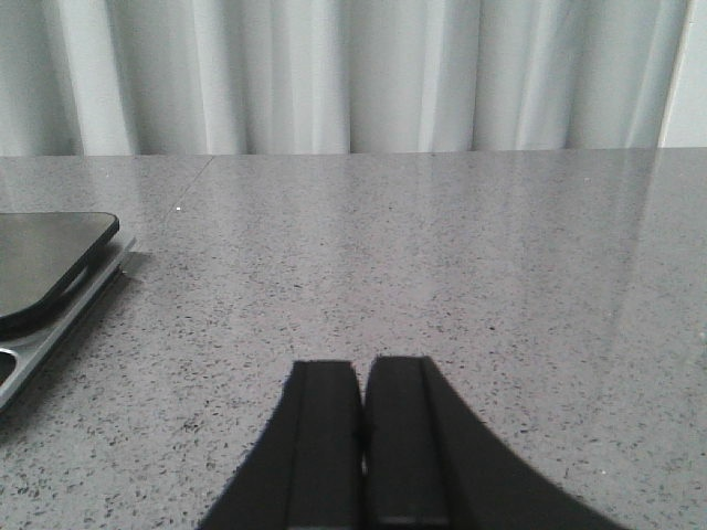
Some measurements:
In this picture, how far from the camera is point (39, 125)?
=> Its depth is about 683 millimeters.
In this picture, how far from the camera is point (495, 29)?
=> Its depth is about 676 millimeters.
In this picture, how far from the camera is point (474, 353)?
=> Its depth is about 290 millimeters.
